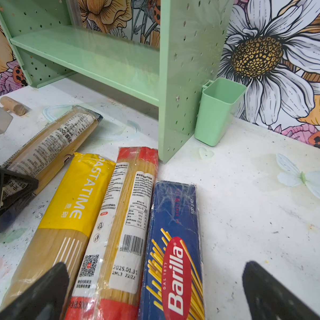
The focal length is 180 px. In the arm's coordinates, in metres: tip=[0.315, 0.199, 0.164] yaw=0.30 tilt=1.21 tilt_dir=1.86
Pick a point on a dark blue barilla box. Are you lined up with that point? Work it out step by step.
Dark blue barilla box: pixel (173, 221)
Where the gripper would land, going straight down: (152, 307)
Error right in the image ≈ 0.028 m
Error up in the image ≈ 0.086 m
Image right, in the arm's axes = (cos(yaw), sin(yaw)) = (cos(0.30), sin(0.30)) = (0.955, 0.296)
Image up, in the arm's axes = (-sin(yaw), cos(yaw)) = (-0.296, 0.955)
Move = error right × image right + error up × image up = 0.028 × (0.955, 0.296) + 0.086 × (-0.296, 0.955) = (0.001, 0.090) m
Goal = tip + move = (0.315, 0.199) + (0.001, 0.090) = (0.316, 0.289) m
Length of the move = √(0.001² + 0.090²) = 0.090 m
Lined up (within 0.02 m)? 0.090 ≥ 0.02, so no
